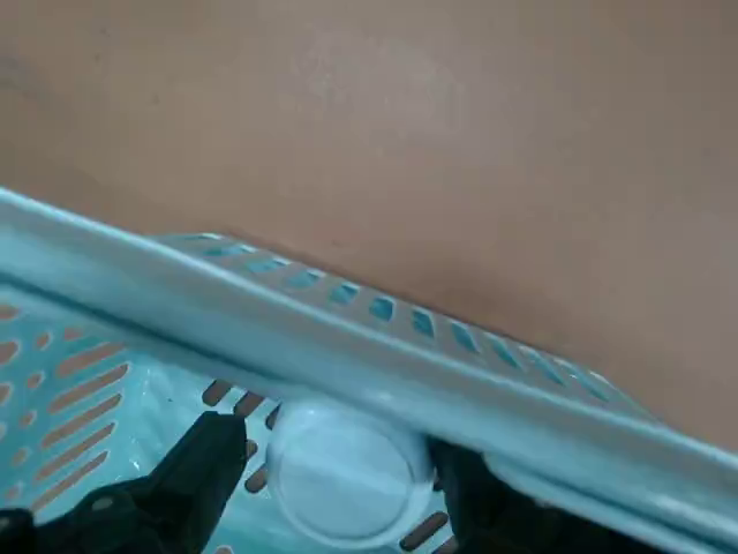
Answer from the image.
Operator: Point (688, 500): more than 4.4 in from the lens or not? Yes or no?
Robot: No.
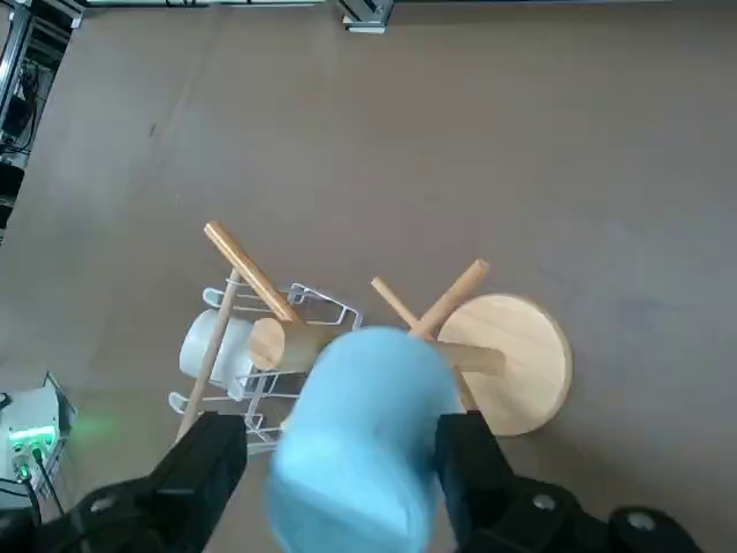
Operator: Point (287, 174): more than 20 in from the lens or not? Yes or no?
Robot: Yes.
